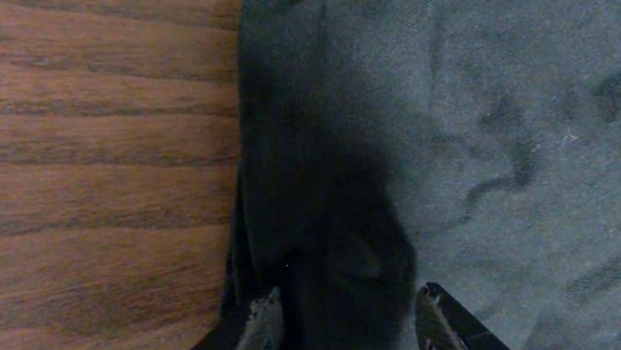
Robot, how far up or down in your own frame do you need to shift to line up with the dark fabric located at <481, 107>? up: 3.5 cm
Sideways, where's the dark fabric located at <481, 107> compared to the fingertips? right: 4.5 cm
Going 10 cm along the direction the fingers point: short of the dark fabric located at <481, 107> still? no
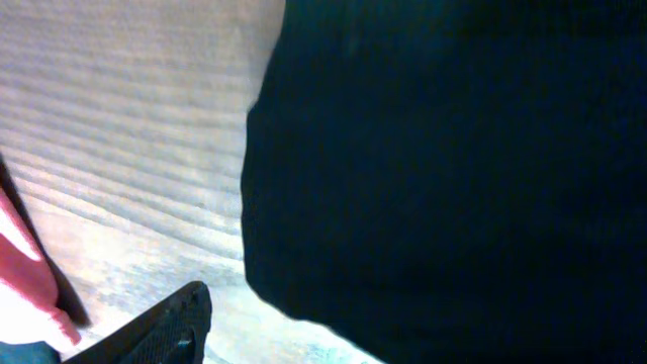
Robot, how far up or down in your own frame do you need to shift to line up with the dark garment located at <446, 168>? up: 3.8 cm
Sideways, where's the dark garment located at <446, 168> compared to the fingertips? right: 3.2 cm
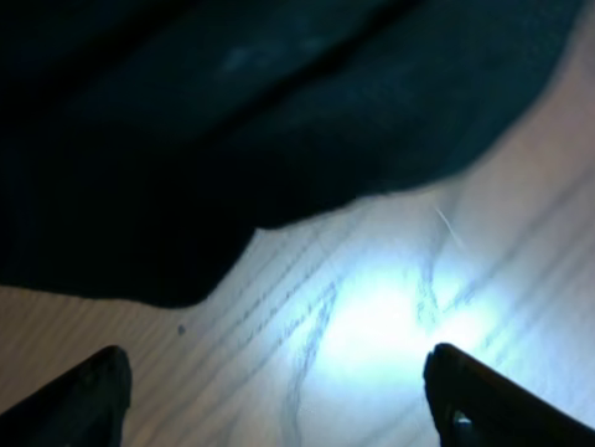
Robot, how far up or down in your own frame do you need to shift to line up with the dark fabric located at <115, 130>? up: 3.4 cm
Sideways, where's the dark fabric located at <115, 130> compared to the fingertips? left: 6.6 cm
